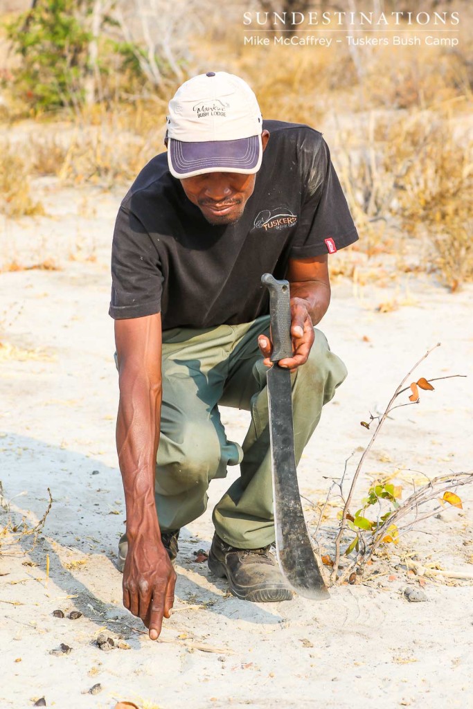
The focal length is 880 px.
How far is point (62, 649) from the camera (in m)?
2.393
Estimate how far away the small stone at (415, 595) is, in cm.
271.3
